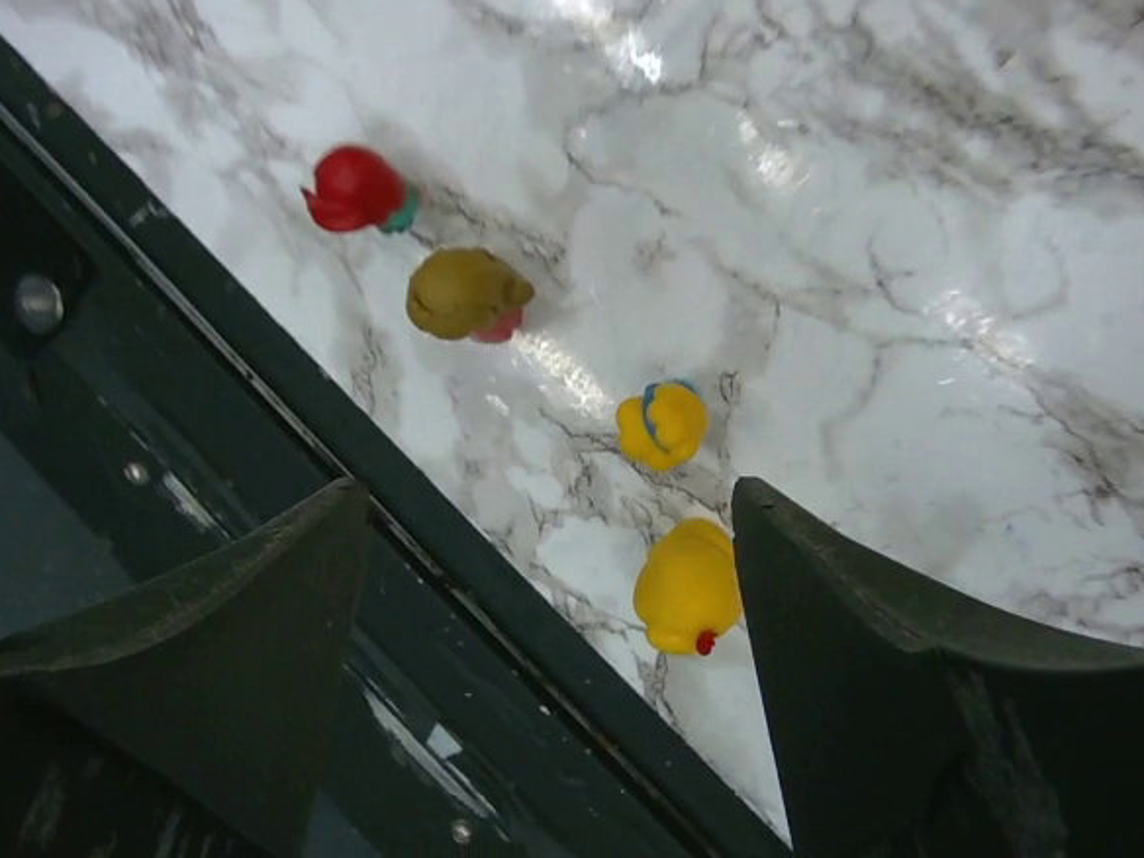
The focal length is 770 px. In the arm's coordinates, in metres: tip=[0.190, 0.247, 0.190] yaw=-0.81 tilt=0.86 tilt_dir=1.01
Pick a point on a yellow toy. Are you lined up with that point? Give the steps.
Yellow toy: at (688, 604)
Going straight down, the gripper lands at: (658, 431)
Error right in the picture ~ 0.009 m
Error up in the picture ~ -0.061 m
Picture right, in the arm's axes = (cos(yaw), sin(yaw)) = (cos(-0.81), sin(-0.81)) = (0.689, -0.724)
Picture up, in the arm's axes = (-sin(yaw), cos(yaw)) = (0.724, 0.689)
Move = error right * picture right + error up * picture up = 0.009 * (0.689, -0.724) + (-0.061) * (0.724, 0.689) = (-0.038, -0.049) m
Goal = tip + move = (0.190, 0.247) + (-0.038, -0.049) = (0.152, 0.198) m
Length of the move = sqrt((-0.038)**2 + (-0.049)**2) = 0.062 m
Lined up (within 0.02 m)? 0.062 >= 0.02, so no
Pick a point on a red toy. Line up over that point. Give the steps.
Red toy: at (359, 192)
Going straight down, the gripper lands at: (658, 431)
Error right in the picture ~ -0.116 m
Error up in the picture ~ 0.090 m
Picture right, in the arm's axes = (cos(yaw), sin(yaw)) = (cos(-0.81), sin(-0.81)) = (0.689, -0.724)
Picture up, in the arm's axes = (-sin(yaw), cos(yaw)) = (0.724, 0.689)
Move = error right * picture right + error up * picture up = -0.116 * (0.689, -0.724) + 0.090 * (0.724, 0.689) = (-0.015, 0.146) m
Goal = tip + move = (0.190, 0.247) + (-0.015, 0.146) = (0.175, 0.393) m
Length of the move = sqrt((-0.015)**2 + 0.146**2) = 0.147 m
Lined up before moving (within 0.02 m)? 0.147 >= 0.02, so no
